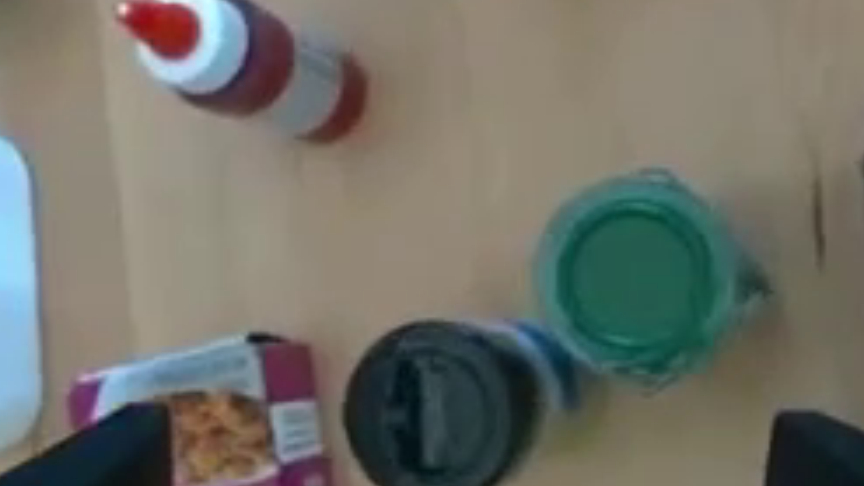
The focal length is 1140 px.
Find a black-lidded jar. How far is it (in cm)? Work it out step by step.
Pixel: (449, 407)
Edges: (388, 336), (517, 464)
Size in the image = √((517 − 388)² + (464 − 336)²) = 182 px
Real size ≈ 4.2 cm
Distance = focal length × real size ÷ size in the image = 1140 × 4.2 ÷ 182 = 26.3 cm
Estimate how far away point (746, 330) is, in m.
0.339
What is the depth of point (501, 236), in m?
0.370
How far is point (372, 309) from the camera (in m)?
0.385
